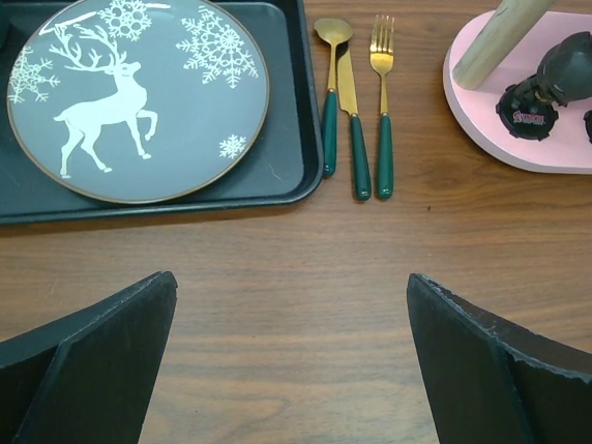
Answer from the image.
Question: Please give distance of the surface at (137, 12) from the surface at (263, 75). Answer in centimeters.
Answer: Just about 14 centimeters.

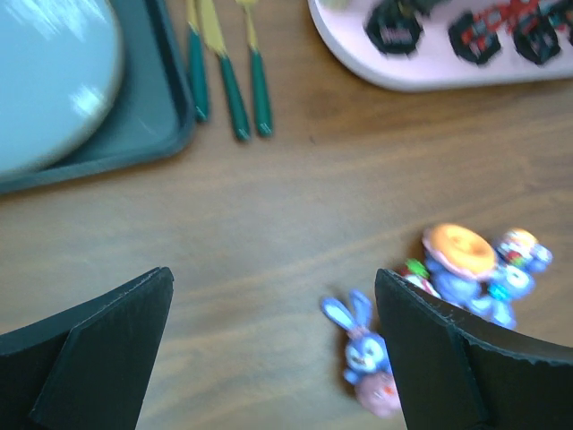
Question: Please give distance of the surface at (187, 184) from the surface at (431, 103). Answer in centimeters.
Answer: Just about 26 centimeters.

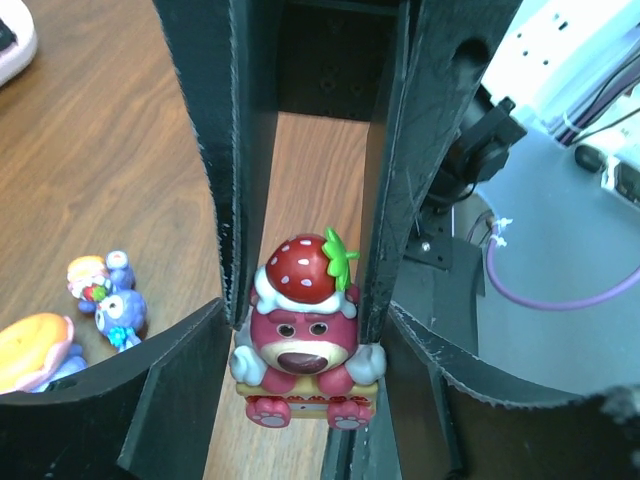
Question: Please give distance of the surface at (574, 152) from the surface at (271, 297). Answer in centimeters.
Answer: Just about 71 centimeters.

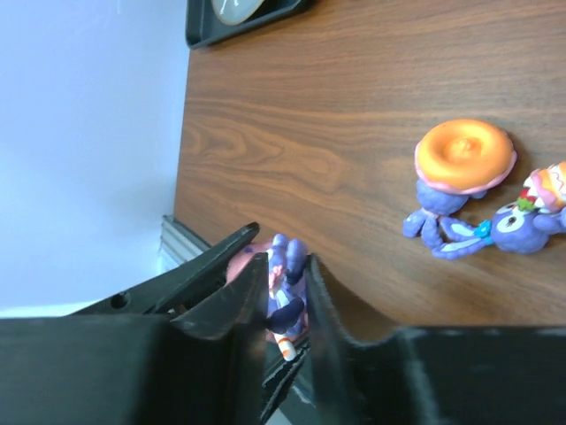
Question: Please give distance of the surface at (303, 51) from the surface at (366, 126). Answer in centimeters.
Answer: Just about 14 centimeters.

